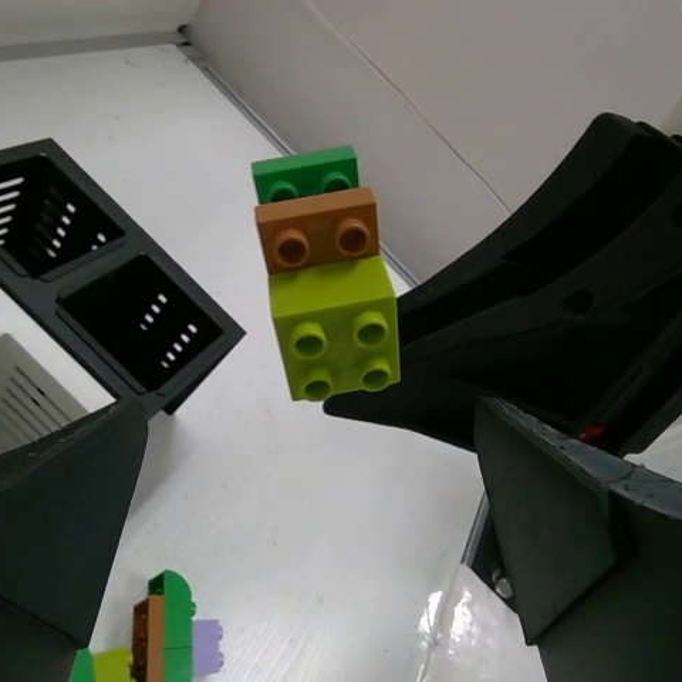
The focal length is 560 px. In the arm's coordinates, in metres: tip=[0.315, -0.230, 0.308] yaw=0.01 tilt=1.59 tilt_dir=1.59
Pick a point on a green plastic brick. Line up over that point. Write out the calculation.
Green plastic brick: pixel (334, 311)
Going straight down, the gripper lands at: (52, 636)
Offset right in the picture: about -0.008 m, after correcting for the viewing angle (in raw pixels, the point is right of the landing spot)
Offset up in the picture: about 0.012 m
Picture right, in the arm's axes = (cos(yaw), sin(yaw)) = (cos(0.01), sin(0.01)) = (1.000, 0.010)
Picture up, in the arm's axes = (-sin(yaw), cos(yaw)) = (-0.010, 1.000)
Move = offset right * picture right + offset up * picture up = -0.008 * (1.000, 0.010) + 0.012 * (-0.010, 1.000) = (-0.008, 0.012) m
Target = tip + move = (0.315, -0.230) + (-0.008, 0.012) = (0.307, -0.218) m
Length of the move = sqrt((-0.008)^2 + 0.012^2) = 0.014 m
Lined up to begin with (within 0.02 m)? 0.014 < 0.02, so yes
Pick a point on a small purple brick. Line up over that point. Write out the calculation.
Small purple brick: pixel (205, 631)
Going straight down, the gripper lands at: (52, 636)
Offset right in the picture: about 0.088 m
Offset up in the picture: about 0.008 m
Picture right, in the arm's axes = (cos(yaw), sin(yaw)) = (cos(0.01), sin(0.01)) = (1.000, 0.010)
Picture up, in the arm's axes = (-sin(yaw), cos(yaw)) = (-0.010, 1.000)
Move = offset right * picture right + offset up * picture up = 0.088 * (1.000, 0.010) + 0.008 * (-0.010, 1.000) = (0.088, 0.009) m
Target = tip + move = (0.315, -0.230) + (0.088, 0.009) = (0.403, -0.221) m
Length of the move = sqrt(0.088^2 + 0.009^2) = 0.088 m
Lined up to begin with (within 0.02 m)? 0.088 >= 0.02, so no
